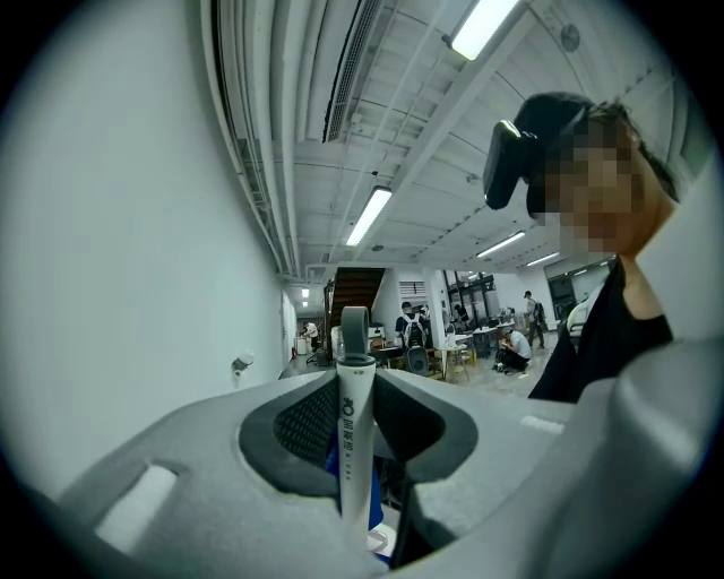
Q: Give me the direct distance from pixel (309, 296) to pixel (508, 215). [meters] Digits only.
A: 4.920
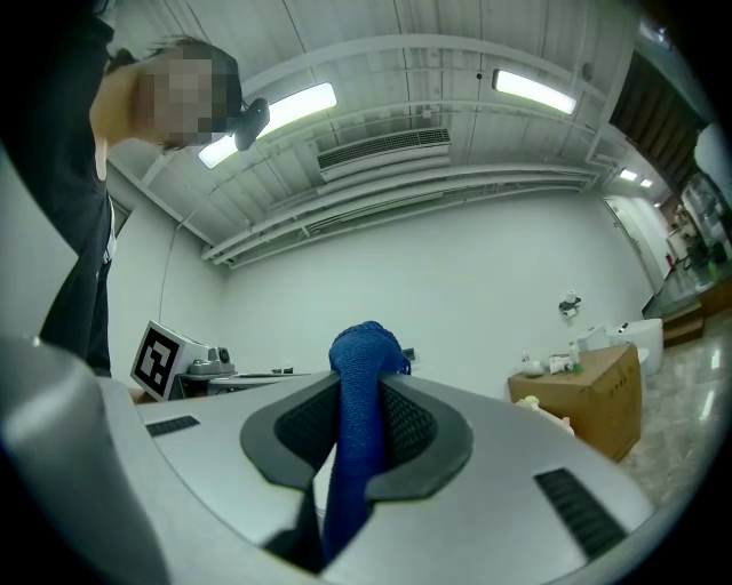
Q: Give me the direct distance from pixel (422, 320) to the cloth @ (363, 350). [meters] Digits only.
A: 1.479
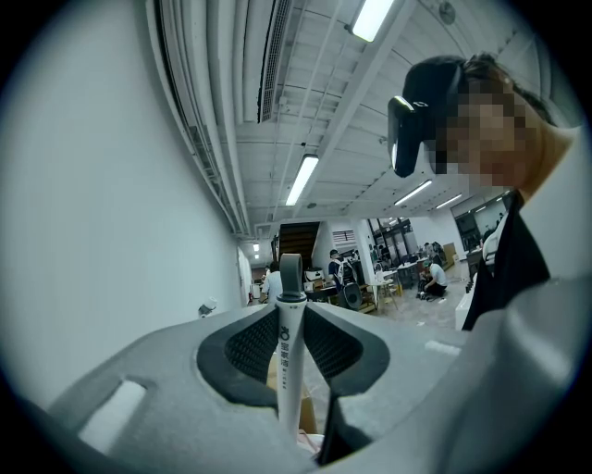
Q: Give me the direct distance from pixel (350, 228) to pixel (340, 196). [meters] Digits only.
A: 1.387
